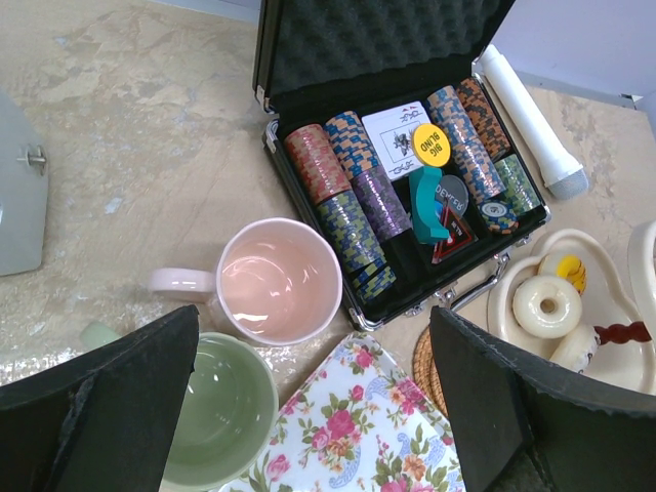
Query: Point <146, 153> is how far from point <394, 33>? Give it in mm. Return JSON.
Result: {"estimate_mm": 254}
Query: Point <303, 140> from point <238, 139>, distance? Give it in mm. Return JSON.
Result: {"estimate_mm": 68}
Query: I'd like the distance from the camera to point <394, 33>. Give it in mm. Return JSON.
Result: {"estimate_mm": 379}
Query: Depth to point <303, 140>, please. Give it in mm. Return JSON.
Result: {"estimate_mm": 354}
